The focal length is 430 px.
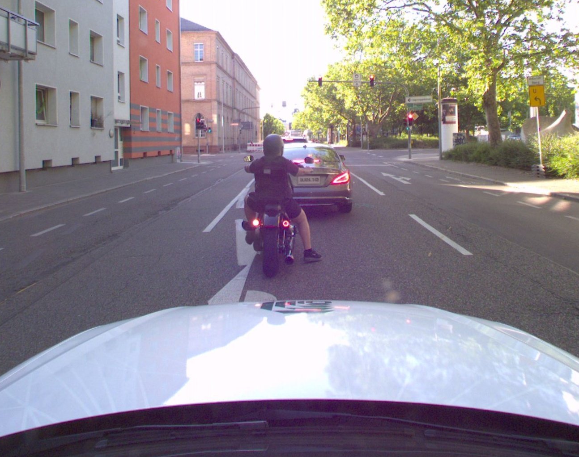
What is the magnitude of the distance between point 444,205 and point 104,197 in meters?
9.41

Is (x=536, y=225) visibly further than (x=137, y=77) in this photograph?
No

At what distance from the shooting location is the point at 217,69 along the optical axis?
47.1 m

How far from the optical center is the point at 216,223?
8.15 m

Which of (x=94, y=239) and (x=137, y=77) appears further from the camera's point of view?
(x=137, y=77)

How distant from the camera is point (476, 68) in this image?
17885 mm

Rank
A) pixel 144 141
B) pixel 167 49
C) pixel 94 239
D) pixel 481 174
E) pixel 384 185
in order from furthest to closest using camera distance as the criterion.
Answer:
1. pixel 167 49
2. pixel 144 141
3. pixel 481 174
4. pixel 384 185
5. pixel 94 239

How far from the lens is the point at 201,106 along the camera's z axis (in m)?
46.9

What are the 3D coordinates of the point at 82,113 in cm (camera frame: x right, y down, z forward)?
(-824, -452, 1672)

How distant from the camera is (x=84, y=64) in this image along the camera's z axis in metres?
16.6

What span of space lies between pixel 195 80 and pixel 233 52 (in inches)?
484

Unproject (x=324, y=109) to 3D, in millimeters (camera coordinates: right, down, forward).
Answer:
(6229, -21085, 75525)

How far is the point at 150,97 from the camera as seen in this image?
79.5 ft

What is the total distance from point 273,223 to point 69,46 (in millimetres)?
15514

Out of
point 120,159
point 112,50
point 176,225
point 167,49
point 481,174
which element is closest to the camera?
point 176,225

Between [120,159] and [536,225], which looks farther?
[120,159]

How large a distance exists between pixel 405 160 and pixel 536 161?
13302mm

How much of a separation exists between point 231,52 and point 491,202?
52.1 meters

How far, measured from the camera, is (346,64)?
50.3 meters

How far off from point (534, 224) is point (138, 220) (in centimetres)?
746

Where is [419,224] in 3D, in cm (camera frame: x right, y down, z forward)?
(226, -9, 766)

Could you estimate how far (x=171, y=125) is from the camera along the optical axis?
29.1 metres

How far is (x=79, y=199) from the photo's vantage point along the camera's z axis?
12527 millimetres
